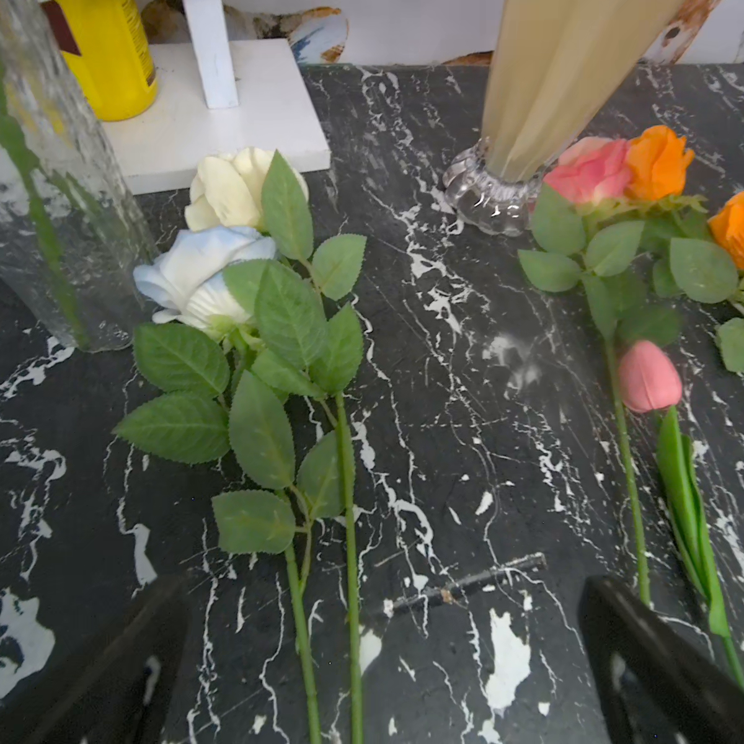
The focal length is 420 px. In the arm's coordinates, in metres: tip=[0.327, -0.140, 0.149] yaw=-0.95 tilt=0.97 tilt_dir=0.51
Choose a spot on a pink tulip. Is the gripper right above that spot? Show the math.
Pink tulip: at (650, 383)
Spot straight below the gripper: (346, 600)
Offset right in the image ≈ 0.190 m
Offset up in the image ≈ 0.115 m
Image right, in the arm's axes = (cos(yaw), sin(yaw)) = (cos(-0.95), sin(-0.95)) = (0.582, -0.813)
Image up, in the arm's axes = (-sin(yaw), cos(yaw)) = (0.813, 0.582)
Move = offset right * image right + offset up * image up = 0.190 * (0.582, -0.813) + 0.115 * (0.813, 0.582) = (0.204, -0.088) m
New position = tip + move = (0.327, -0.140) + (0.204, -0.088) = (0.531, -0.228) m
Distance to move = sqrt(0.204^2 + (-0.088)^2) = 0.222 m
Lined up (within 0.02 m)? 0.222 >= 0.02, so no
